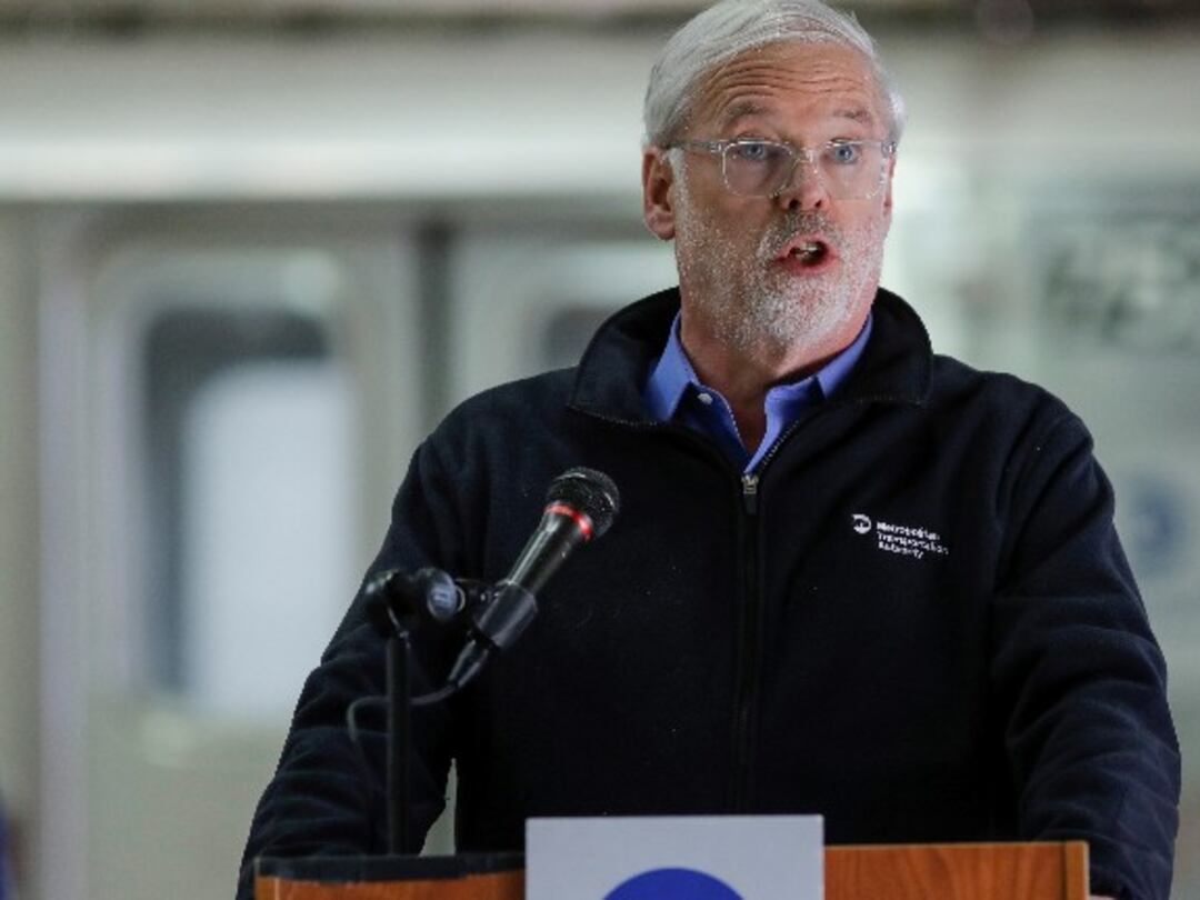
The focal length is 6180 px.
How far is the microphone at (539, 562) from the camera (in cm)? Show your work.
Edge pixels: (602, 472), (458, 688)
Physical size parallel to the image plane ≈ 21.3 cm
Size in the image = √((602 - 458)² + (688 - 472)²) = 260 px
Distance from the camera = focal length × physical size / size in the image = 6180 × 21.3 / 260 = 506.3 cm
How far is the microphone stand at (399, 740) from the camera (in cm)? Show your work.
Edge pixels: (398, 626), (398, 854)
Physical size parallel to the image plane ≈ 18.1 cm
Size in the image = 854 - 626 = 228 px
Distance from the camera = focal length × physical size / size in the image = 6180 × 18.1 / 228 = 490.6 cm
